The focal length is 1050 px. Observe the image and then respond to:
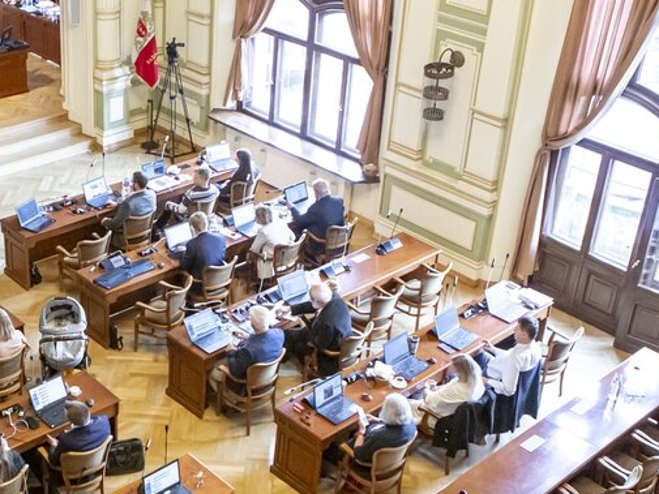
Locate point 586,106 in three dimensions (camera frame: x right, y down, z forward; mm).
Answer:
(2440, -1363, 10665)

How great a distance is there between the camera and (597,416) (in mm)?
8850

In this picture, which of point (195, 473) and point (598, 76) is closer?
point (195, 473)

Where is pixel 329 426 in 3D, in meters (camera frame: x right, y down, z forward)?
(-0.01, 1.42, 8.37)

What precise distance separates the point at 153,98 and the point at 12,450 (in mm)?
7836

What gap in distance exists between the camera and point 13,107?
14.7m

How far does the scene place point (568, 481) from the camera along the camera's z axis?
8.32 m

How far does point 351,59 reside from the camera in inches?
498

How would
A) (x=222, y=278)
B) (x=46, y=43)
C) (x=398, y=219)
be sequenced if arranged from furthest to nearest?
(x=46, y=43) > (x=398, y=219) > (x=222, y=278)

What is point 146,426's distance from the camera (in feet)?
30.1

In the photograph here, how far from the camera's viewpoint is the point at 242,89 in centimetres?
1386

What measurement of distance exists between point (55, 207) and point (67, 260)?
92cm

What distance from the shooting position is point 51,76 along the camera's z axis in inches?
630

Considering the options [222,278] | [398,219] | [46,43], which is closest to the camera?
[222,278]

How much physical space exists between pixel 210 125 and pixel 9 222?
4.02m

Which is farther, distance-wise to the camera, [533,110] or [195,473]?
[533,110]

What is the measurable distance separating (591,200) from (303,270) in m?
2.99

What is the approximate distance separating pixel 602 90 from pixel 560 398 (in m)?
2.94

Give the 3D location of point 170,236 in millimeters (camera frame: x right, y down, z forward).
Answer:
(-1605, -106, 10472)

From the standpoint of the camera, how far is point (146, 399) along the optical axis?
952 cm

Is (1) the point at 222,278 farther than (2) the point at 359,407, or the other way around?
(1) the point at 222,278

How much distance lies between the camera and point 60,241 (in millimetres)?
11144

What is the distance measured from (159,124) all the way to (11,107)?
219cm
